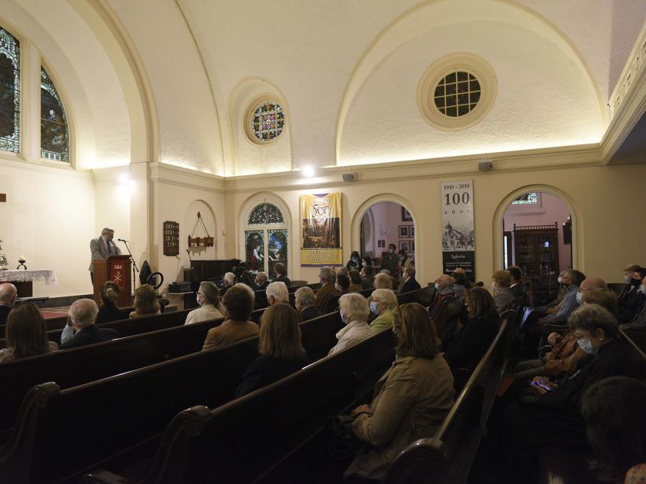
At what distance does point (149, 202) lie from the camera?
12.5m

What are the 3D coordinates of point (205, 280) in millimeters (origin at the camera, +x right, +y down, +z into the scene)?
(-3163, 1027, 13171)

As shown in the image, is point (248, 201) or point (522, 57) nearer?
point (522, 57)

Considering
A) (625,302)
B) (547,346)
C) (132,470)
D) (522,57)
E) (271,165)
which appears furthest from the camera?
(271,165)

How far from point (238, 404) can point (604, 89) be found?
462 inches

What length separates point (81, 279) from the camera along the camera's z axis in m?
13.2

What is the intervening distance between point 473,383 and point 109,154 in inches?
511

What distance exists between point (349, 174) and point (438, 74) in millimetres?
3437

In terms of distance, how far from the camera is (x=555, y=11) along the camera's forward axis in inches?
415

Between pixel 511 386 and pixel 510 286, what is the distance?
3260mm

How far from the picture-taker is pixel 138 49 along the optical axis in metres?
12.0

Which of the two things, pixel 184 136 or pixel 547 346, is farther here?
pixel 184 136

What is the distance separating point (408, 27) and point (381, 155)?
129 inches

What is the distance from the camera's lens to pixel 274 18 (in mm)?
12465

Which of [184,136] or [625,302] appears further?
[184,136]

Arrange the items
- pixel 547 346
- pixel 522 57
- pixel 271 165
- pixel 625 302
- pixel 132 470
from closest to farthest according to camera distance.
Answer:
pixel 132 470 → pixel 547 346 → pixel 625 302 → pixel 522 57 → pixel 271 165

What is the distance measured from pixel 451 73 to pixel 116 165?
9122mm

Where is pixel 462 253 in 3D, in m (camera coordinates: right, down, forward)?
(3.50, 0.28, 12.31)

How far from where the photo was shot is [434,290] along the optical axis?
9.19 m

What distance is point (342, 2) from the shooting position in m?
11.8

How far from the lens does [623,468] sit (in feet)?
4.77

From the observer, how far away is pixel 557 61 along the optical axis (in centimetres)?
1149

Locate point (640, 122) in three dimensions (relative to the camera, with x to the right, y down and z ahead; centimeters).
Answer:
(456, -172, 709)
